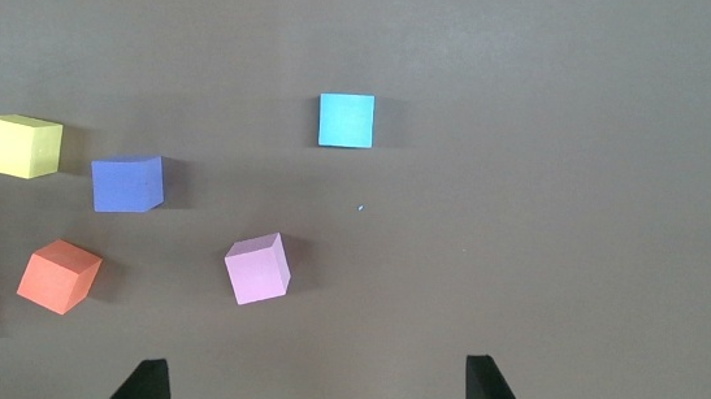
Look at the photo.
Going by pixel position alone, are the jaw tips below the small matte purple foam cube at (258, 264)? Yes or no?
Yes.
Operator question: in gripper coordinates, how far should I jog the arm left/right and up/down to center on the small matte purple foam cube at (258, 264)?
9.5 cm to the left, 8.5 cm down.
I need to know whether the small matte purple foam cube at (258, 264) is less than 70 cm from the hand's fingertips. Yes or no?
Yes.
